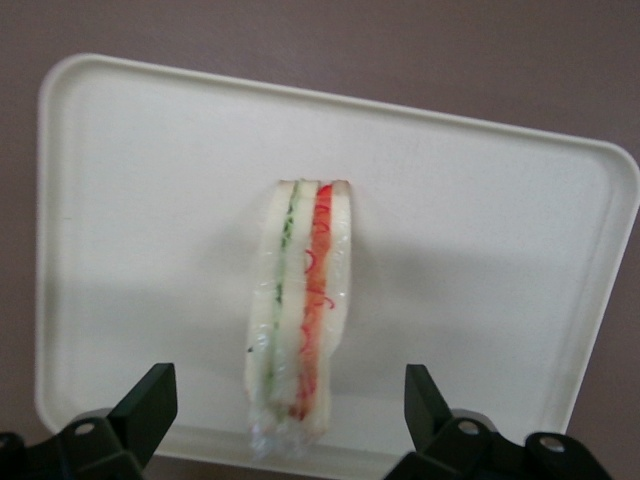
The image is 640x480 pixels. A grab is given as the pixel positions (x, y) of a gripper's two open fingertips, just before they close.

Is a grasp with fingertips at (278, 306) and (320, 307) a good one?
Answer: No

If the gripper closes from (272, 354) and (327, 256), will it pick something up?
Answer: No

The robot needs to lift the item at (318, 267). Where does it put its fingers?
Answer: [[235, 309], [358, 323]]

